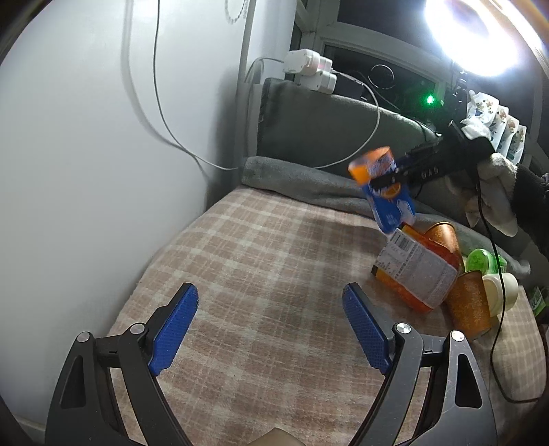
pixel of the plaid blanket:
[261, 261]
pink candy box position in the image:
pink candy box not found
